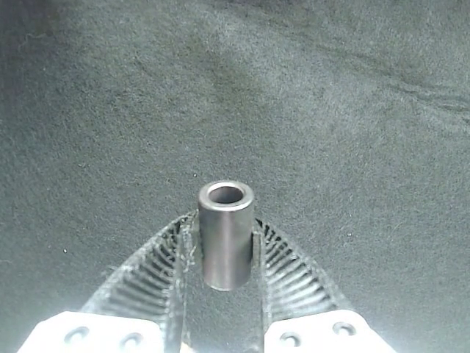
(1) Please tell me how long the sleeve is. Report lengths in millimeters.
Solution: about 41 millimeters
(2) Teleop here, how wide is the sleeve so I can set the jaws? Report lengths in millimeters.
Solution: about 18 millimeters
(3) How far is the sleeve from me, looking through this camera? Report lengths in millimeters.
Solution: about 113 millimeters
